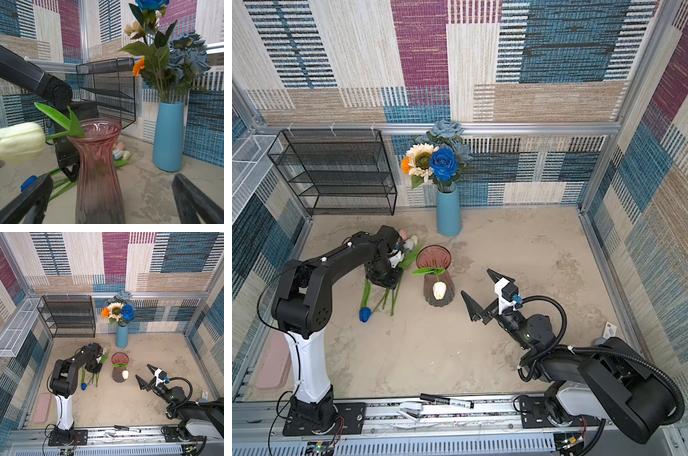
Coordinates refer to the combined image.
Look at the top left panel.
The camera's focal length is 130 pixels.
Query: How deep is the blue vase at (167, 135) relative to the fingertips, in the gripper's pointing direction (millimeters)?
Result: Looks like 262 millimeters.
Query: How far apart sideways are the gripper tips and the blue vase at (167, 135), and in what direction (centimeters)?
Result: Roughly 18.1 centimeters right.
